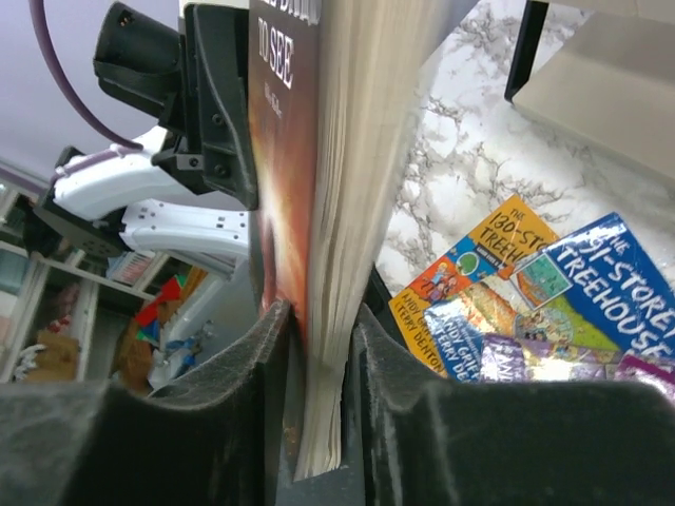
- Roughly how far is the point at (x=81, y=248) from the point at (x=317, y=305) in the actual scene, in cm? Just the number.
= 54.6
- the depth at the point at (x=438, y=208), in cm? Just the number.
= 55.9
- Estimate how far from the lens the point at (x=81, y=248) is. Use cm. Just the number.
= 54.5
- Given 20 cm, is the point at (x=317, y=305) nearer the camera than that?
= Yes
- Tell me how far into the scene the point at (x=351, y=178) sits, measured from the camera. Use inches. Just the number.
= 3.9
